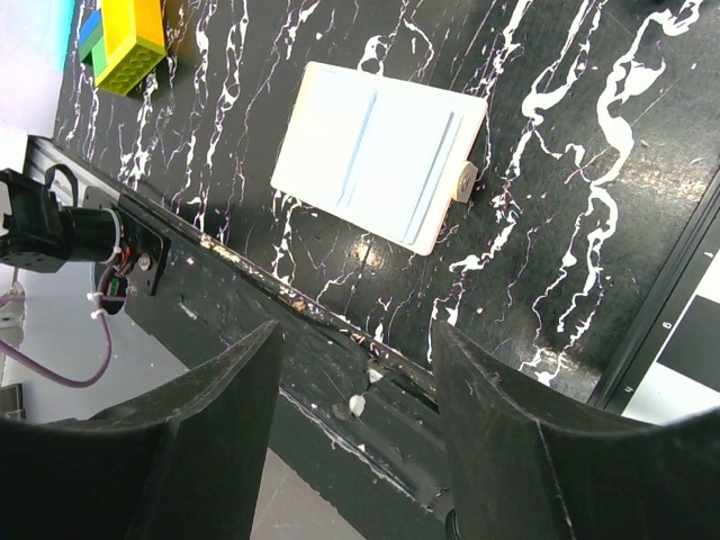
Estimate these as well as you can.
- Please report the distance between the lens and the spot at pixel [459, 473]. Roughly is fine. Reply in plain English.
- The spot at pixel [459, 473] lies at roughly 11 cm from the camera.
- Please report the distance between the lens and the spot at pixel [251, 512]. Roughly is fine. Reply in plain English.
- The spot at pixel [251, 512] lies at roughly 11 cm from the camera.
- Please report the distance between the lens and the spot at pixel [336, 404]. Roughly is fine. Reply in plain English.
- The spot at pixel [336, 404] lies at roughly 34 cm from the camera.
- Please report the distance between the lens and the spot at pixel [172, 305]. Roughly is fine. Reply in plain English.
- The spot at pixel [172, 305] lies at roughly 47 cm from the camera.
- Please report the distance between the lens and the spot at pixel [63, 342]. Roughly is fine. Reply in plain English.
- The spot at pixel [63, 342] lies at roughly 63 cm from the camera.
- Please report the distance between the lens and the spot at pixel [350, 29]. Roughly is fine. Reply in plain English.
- The spot at pixel [350, 29] lies at roughly 33 cm from the camera.
